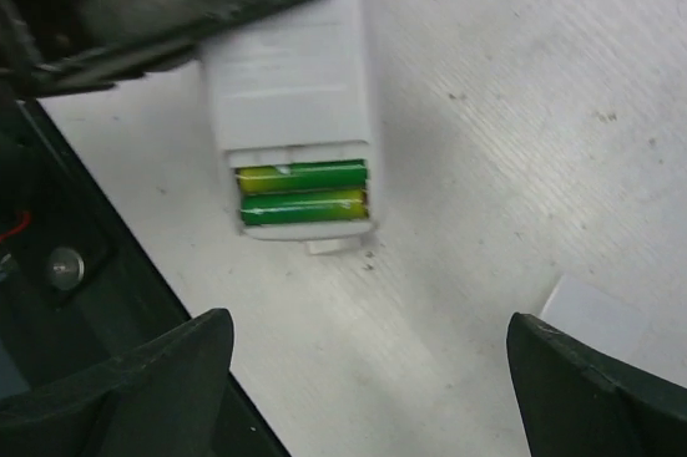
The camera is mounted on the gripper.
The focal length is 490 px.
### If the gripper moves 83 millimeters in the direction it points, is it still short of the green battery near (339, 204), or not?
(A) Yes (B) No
B

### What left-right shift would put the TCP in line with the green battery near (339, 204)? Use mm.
10 millimeters to the left

